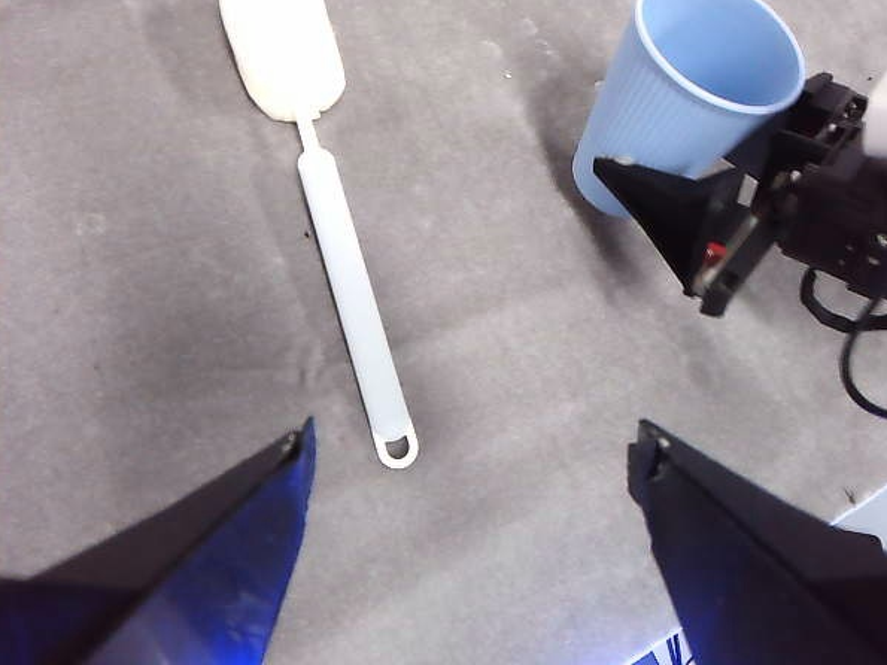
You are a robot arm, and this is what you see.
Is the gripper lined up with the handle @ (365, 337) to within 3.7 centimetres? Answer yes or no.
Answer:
No
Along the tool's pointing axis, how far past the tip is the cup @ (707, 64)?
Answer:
26.2 centimetres
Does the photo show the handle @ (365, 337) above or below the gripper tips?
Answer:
Above
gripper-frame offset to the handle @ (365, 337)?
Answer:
Left by 5.2 centimetres / down by 5.4 centimetres / forward by 18.1 centimetres
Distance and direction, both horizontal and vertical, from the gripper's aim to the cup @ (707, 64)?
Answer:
Right by 12.1 centimetres / up by 6.7 centimetres
